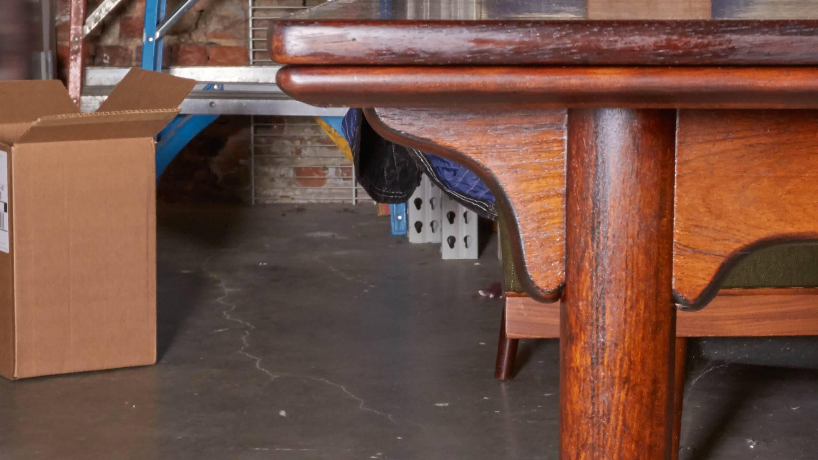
The curved wood bracket at pixel (504, 172) lies at roughly 1.73 meters from the camera.
From where the picture was taken, the cardboard box at pixel (55, 224) is about 3.12 meters away.
The depth of the open box flap at pixel (98, 126) is 3.13 meters.
The camera is separated from point (417, 81) by 1.66 meters.
Comparing how far point (94, 136) and point (721, 235) are from the camera, the nearer is point (721, 235).
